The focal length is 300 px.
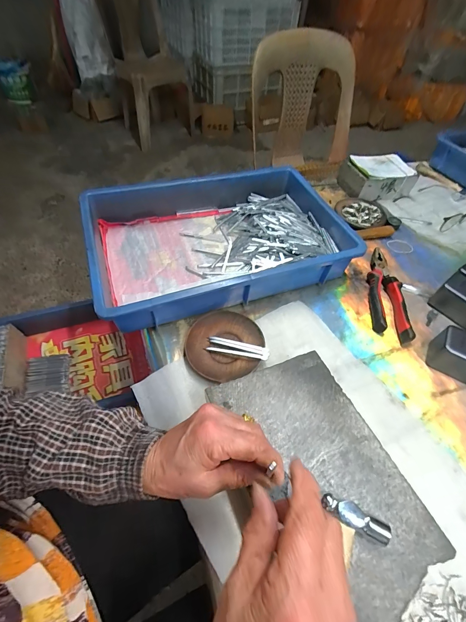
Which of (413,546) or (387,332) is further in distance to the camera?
(387,332)

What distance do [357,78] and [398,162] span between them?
205.7 cm

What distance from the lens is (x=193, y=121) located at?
1.81m

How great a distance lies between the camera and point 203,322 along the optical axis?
1.505 feet

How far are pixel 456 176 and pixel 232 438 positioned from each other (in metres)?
0.93

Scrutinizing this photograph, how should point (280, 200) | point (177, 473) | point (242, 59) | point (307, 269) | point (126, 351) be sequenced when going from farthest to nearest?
point (242, 59) > point (126, 351) > point (280, 200) > point (307, 269) > point (177, 473)

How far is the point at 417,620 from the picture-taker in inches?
11.07

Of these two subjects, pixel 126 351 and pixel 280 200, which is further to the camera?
pixel 126 351

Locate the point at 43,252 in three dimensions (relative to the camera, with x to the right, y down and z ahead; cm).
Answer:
(-84.6, -26.2, 132.1)

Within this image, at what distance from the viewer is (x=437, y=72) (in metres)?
2.01

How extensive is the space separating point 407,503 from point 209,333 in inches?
12.00

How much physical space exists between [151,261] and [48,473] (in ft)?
1.21

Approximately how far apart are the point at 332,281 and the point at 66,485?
47.8cm

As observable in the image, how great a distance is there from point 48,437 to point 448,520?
1.394 feet

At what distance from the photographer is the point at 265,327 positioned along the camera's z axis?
0.48 m

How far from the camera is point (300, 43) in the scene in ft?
2.67

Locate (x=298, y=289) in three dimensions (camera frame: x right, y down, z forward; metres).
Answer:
(0.117, -0.038, 0.528)

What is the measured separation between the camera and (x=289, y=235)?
542 millimetres

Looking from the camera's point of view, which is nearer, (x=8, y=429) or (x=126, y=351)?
(x=8, y=429)

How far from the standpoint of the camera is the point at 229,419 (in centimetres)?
25.0

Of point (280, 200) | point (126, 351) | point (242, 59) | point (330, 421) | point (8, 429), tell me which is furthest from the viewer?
point (242, 59)

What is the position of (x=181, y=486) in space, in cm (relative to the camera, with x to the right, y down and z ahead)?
(-4.1, 13.8, 23.3)

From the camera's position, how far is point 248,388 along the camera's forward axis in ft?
1.16
